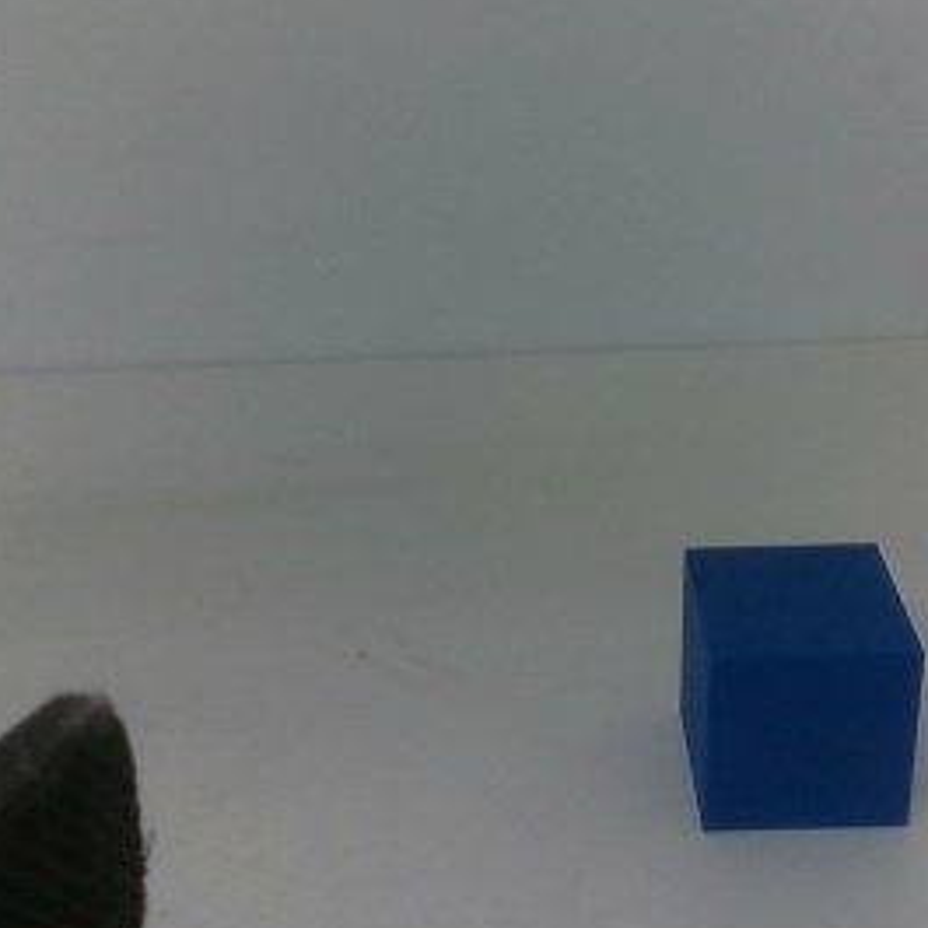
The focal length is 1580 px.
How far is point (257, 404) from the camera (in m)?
0.626
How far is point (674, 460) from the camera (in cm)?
57.1
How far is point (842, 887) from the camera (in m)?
0.365
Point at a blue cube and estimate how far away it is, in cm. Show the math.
Location: (800, 684)
Edge pixels: (799, 548), (807, 828)
Span in pixels = √((807 − 799)² + (828 − 548)²) = 280 px
Physical span ≈ 6.8 cm
Depth = focal length × physical span / span in pixels = 1580 × 6.8 / 280 = 38.4 cm
